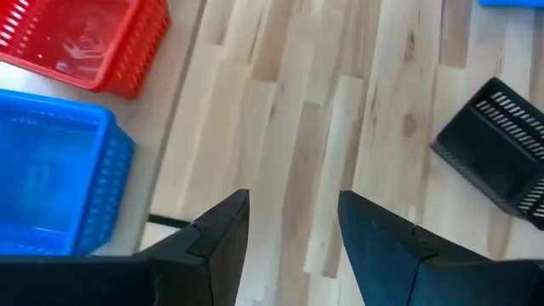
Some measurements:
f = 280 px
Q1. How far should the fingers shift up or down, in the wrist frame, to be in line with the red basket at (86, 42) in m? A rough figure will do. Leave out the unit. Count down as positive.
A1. -0.07

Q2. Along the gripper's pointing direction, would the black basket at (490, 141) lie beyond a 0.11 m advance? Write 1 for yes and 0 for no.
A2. 1

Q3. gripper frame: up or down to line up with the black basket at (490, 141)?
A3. down

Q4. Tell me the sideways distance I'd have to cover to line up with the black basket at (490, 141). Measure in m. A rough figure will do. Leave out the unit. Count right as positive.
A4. 0.29

